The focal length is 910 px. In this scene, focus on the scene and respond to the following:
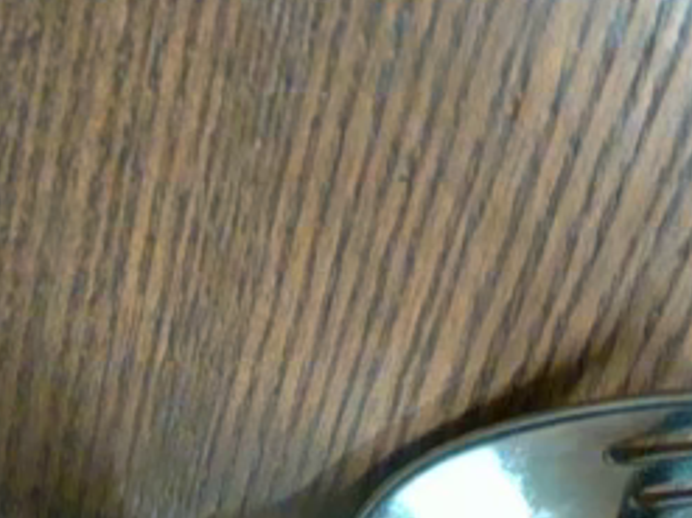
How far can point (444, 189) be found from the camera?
8.5cm

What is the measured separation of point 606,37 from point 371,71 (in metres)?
0.021

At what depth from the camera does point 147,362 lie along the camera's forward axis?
90 mm

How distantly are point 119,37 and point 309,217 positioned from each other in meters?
0.023

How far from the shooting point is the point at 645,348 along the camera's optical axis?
9.3 centimetres

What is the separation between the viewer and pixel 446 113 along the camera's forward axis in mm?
82

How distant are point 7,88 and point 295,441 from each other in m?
0.044

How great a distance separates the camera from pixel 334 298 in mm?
88

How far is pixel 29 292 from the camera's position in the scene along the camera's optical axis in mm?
86

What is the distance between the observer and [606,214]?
87 millimetres

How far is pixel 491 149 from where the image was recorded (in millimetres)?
84

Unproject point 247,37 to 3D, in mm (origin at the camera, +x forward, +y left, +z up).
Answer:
(79, 8, 19)

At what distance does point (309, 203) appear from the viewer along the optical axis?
0.278 ft

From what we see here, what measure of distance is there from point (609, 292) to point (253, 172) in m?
0.037

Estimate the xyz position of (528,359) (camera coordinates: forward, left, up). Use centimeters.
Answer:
(9.3, -1.9, -1.0)

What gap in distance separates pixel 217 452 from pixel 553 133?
1.82 inches

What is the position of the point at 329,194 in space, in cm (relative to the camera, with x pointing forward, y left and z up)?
(8.5, 0.2, 0.6)

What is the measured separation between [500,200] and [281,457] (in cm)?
3.5
